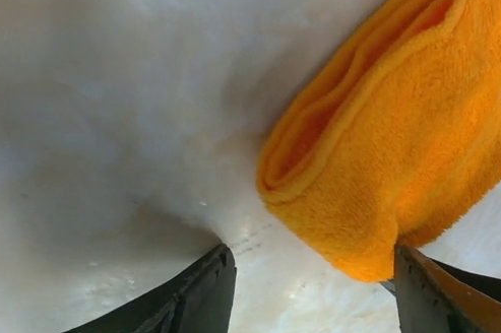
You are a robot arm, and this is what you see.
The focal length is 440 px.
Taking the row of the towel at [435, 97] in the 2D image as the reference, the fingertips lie below it.
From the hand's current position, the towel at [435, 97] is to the right.
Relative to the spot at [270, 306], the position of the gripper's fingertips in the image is higher.
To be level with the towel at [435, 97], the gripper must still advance 3.7 centimeters.
